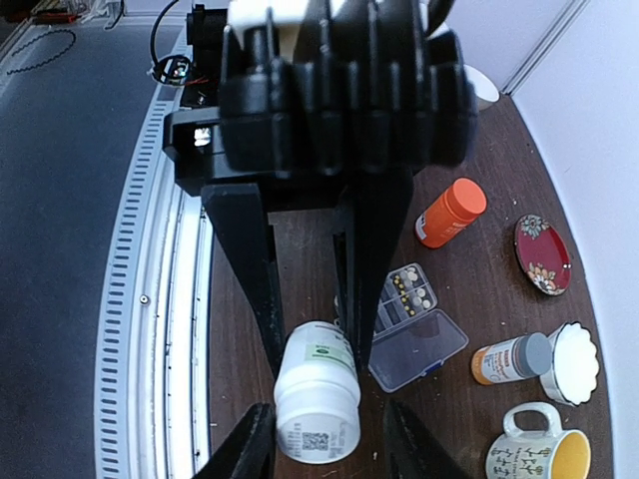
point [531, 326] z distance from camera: 46.7 cm.
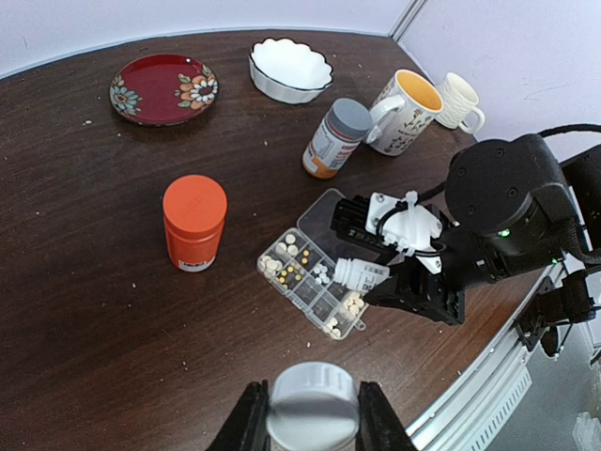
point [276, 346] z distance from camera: 31.7 cm.
